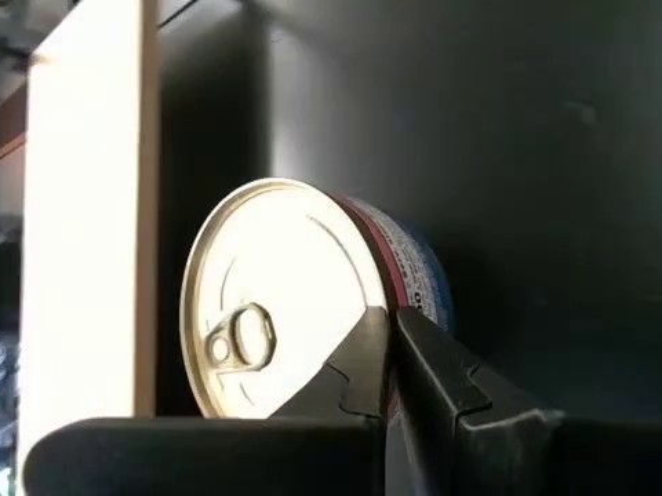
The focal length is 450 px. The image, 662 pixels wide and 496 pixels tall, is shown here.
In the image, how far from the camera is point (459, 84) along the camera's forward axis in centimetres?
16.2

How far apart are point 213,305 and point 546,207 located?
0.11 m

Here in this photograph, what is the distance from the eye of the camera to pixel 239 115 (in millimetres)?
255

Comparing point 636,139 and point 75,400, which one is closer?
point 636,139

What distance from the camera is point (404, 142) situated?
178mm

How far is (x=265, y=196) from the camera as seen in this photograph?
133 millimetres

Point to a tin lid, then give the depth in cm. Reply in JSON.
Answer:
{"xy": [273, 303], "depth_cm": 13.1}

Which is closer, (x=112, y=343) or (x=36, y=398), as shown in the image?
(x=112, y=343)

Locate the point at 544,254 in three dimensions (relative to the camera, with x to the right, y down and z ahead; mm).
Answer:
(68, 2, 139)

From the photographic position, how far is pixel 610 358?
12.5 cm

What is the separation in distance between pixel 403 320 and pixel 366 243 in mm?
24

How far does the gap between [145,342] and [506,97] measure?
0.697 feet

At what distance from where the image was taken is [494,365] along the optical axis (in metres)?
0.15

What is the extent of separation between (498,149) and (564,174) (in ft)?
0.08

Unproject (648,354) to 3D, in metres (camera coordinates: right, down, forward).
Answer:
(0.089, 0.030, 0.119)

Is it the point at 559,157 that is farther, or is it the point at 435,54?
the point at 435,54

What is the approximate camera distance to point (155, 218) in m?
0.25

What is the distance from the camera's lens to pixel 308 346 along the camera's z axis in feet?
0.40
